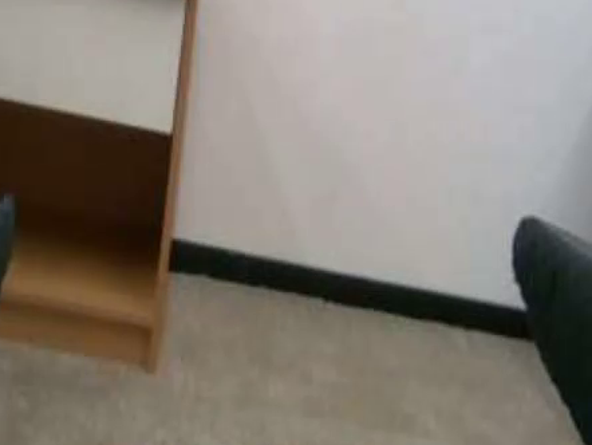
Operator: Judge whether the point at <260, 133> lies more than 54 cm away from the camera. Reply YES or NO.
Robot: YES
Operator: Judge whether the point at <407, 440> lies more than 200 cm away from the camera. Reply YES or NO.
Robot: NO
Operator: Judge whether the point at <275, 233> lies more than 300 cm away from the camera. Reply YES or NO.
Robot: NO
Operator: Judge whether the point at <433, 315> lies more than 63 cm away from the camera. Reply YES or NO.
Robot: YES
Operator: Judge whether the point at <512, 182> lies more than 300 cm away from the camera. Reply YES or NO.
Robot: NO
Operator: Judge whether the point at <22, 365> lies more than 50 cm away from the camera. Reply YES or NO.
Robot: YES
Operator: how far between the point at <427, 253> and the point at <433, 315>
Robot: 10 cm
